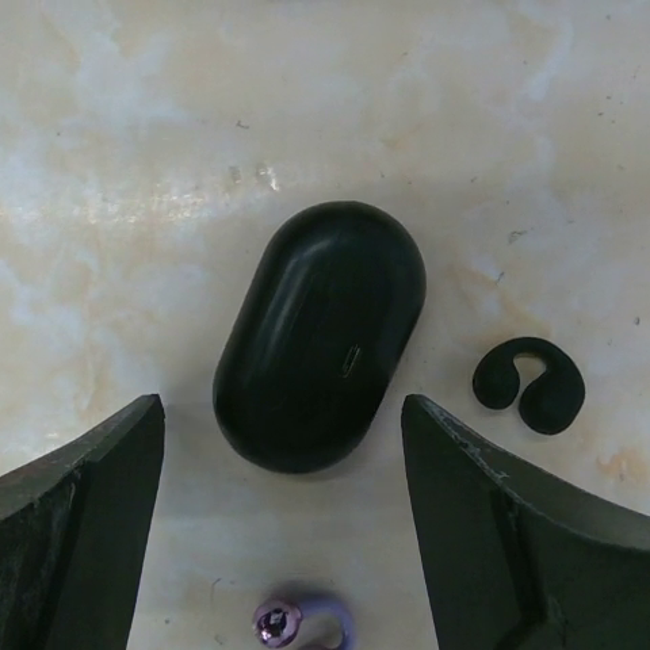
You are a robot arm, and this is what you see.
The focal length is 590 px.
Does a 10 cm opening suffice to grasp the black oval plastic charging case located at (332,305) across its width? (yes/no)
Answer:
yes
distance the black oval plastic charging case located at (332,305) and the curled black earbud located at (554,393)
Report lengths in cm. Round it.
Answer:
6
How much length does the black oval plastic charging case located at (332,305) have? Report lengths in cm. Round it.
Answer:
7
